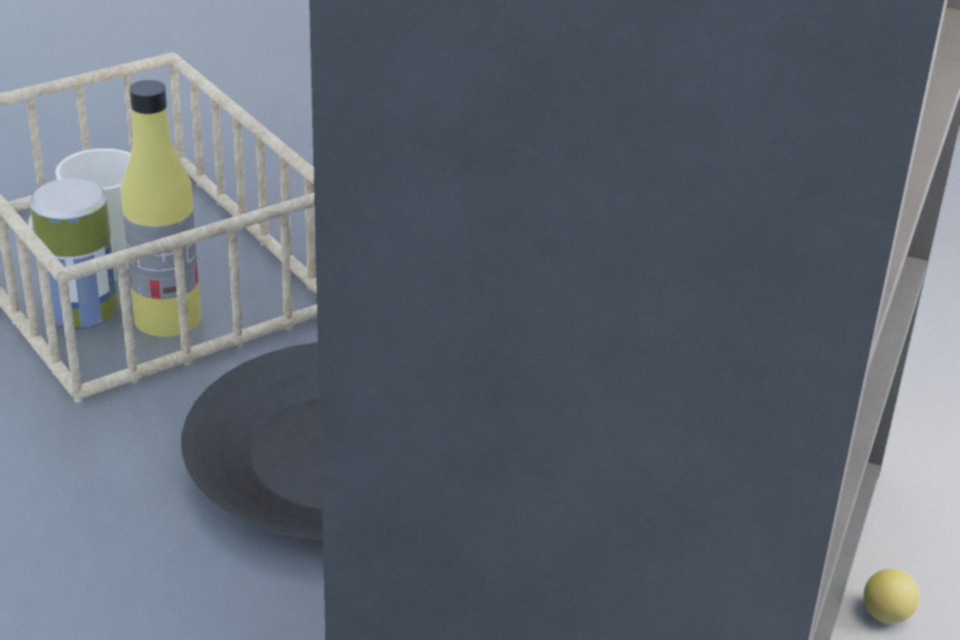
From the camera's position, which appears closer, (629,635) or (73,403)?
(629,635)

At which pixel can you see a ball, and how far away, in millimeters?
(891,596), 1152 millimeters

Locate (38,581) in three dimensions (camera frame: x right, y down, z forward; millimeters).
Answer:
(-324, 192, 1180)

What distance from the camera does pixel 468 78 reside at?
28.83 inches

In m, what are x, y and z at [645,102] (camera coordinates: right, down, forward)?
(0.073, -0.095, 0.705)

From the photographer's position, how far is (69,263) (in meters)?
1.401

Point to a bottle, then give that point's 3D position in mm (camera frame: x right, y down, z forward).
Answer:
(157,215), at (-274, -89, 1370)

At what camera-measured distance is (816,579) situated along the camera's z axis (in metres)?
0.810

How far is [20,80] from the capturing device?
1847 mm

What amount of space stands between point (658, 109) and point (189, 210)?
761 millimetres

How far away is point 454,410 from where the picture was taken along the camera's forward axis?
2.758 ft

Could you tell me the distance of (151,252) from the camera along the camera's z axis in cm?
132.2

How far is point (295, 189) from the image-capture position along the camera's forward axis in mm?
1665

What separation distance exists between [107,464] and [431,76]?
659 millimetres

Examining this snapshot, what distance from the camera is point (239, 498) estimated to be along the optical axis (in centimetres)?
124.1

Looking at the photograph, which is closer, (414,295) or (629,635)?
(414,295)

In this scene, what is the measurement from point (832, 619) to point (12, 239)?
0.868m

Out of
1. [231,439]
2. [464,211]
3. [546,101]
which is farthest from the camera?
[231,439]

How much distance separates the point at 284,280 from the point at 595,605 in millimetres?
628
